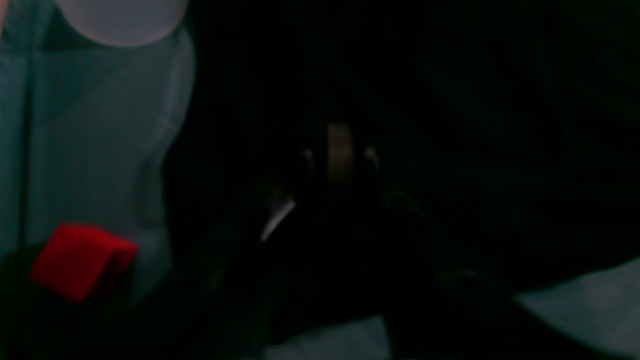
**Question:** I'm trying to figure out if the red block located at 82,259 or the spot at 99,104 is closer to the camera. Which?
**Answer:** Should be the red block located at 82,259.

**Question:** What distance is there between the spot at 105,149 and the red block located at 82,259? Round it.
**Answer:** Looks like 7cm.

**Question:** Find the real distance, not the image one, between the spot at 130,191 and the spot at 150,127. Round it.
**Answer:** The distance is about 4cm.

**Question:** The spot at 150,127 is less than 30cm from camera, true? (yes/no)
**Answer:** Yes.

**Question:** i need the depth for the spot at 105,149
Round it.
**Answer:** It's about 21cm away.

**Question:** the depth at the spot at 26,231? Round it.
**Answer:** 20cm, roughly.

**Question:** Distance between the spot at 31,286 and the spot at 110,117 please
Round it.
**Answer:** Estimated: 11cm.

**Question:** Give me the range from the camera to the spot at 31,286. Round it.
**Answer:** The spot at 31,286 sits about 19cm away.

